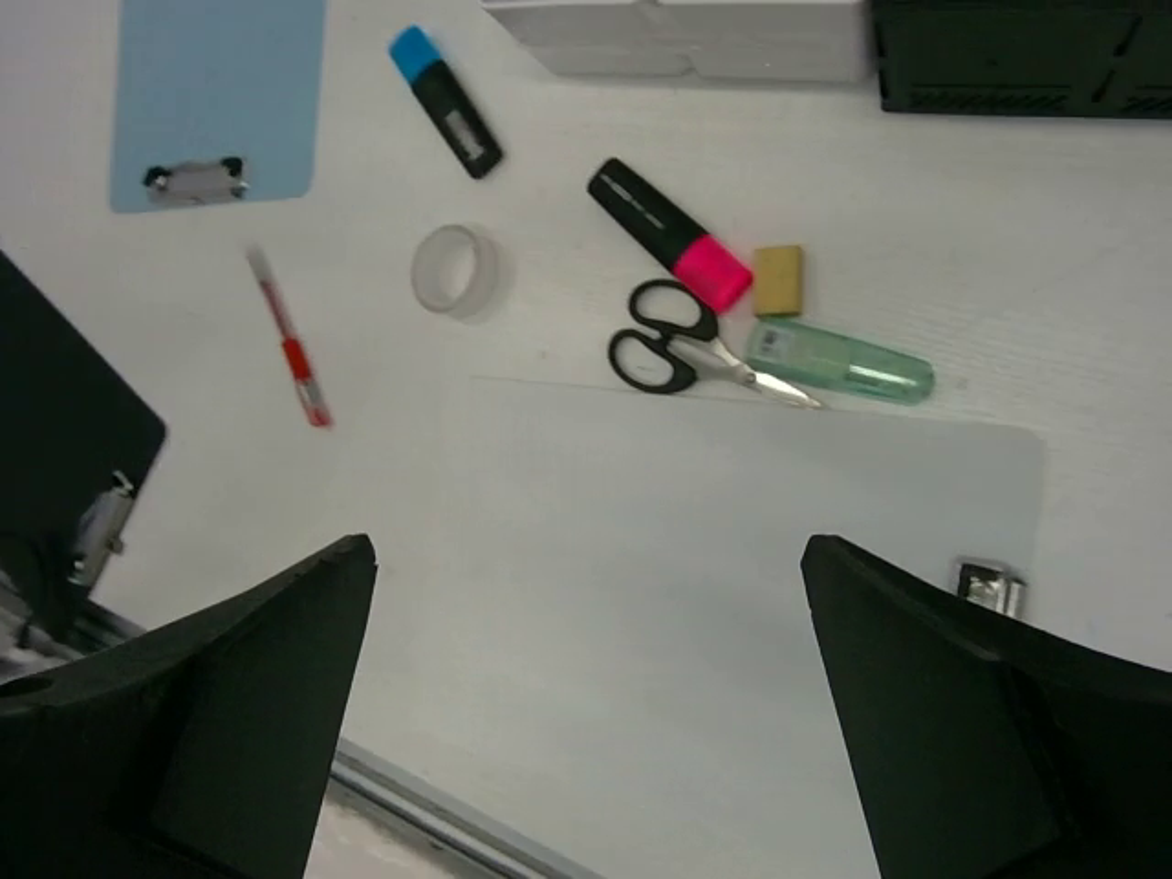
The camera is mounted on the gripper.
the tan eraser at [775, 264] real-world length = 33 mm
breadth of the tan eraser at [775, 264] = 22 mm
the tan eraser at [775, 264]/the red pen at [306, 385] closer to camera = the tan eraser
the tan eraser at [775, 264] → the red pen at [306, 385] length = 312 mm
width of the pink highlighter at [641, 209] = 25 mm
